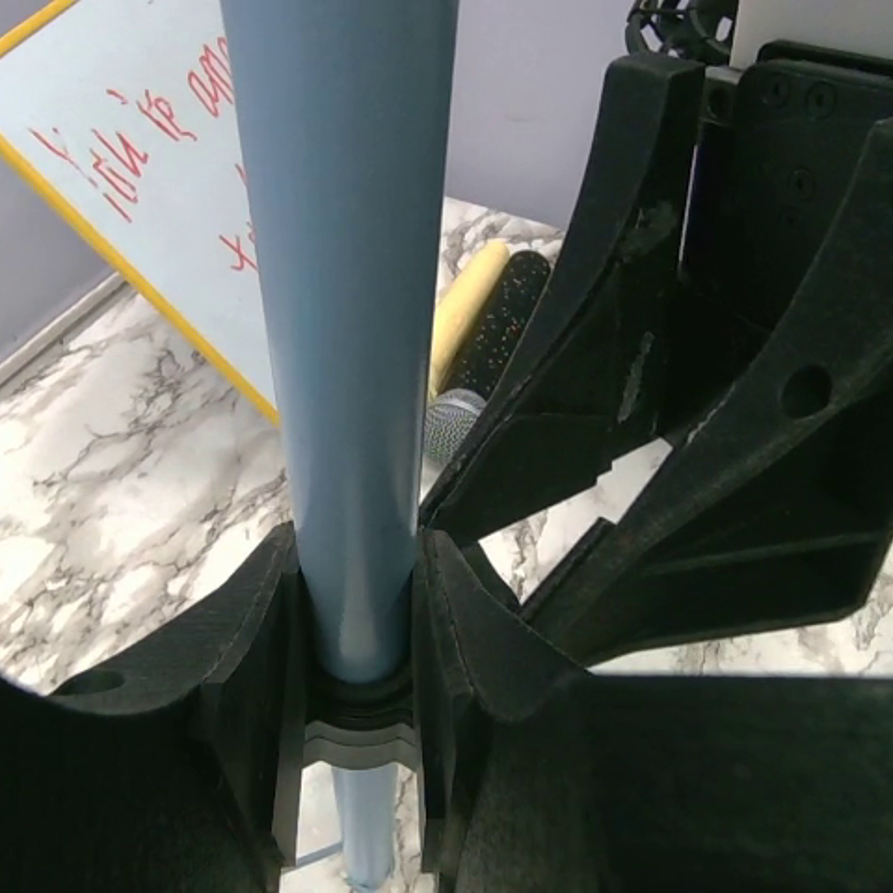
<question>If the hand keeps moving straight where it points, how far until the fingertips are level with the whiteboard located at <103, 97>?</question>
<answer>12.8 in in the pointing direction.</answer>
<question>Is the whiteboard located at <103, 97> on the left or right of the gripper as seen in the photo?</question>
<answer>Looks like left.</answer>
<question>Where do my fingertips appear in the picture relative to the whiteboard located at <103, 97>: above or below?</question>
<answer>The fingertips appear below the whiteboard located at <103, 97> in the picture.</answer>
